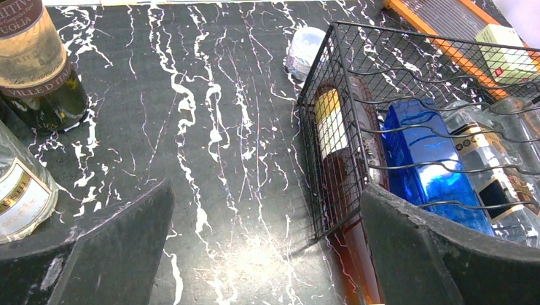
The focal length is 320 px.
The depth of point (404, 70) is 53.9 centimeters.
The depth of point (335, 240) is 37.2 centimeters.
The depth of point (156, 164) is 37.2 centimeters.
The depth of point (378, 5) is 61.1 centimeters.
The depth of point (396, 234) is 10.7 centimeters.
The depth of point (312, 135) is 43.2 centimeters.
